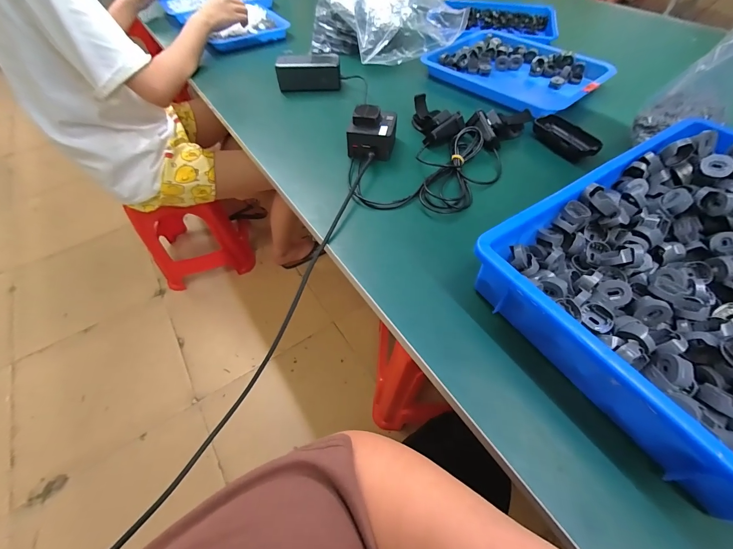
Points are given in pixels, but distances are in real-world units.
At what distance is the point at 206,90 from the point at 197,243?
0.832 meters

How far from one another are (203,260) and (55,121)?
59.5cm

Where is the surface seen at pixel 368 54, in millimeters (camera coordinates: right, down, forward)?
(5, -496, 706)

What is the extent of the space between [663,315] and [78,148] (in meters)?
1.046

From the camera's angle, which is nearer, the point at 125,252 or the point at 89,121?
the point at 89,121

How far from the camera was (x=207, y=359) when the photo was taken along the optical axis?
105.0cm

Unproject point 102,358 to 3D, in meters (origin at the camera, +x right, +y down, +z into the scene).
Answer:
(-0.861, 0.274, 1.023)

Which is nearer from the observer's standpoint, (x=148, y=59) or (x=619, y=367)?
(x=619, y=367)

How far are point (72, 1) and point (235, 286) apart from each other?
0.837 m

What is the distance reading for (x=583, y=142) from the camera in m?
0.509

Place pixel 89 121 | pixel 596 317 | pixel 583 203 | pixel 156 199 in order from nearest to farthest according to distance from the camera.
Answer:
pixel 596 317
pixel 583 203
pixel 89 121
pixel 156 199

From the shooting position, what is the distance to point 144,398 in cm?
100.1

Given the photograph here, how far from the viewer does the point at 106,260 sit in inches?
46.42

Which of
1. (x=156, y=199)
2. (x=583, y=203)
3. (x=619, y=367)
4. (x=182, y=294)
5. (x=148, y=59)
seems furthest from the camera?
(x=182, y=294)

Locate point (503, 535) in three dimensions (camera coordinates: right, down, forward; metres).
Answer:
(0.067, 0.128, 0.154)

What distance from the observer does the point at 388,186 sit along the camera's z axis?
0.478 m

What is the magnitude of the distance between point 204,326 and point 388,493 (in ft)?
3.599

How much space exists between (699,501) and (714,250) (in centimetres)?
25.9

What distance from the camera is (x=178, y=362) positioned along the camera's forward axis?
1042 millimetres

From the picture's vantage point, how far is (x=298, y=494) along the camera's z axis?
0.189m

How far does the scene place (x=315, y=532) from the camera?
0.168 meters

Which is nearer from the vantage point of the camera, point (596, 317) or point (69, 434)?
point (596, 317)

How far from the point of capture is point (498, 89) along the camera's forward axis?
69.6cm
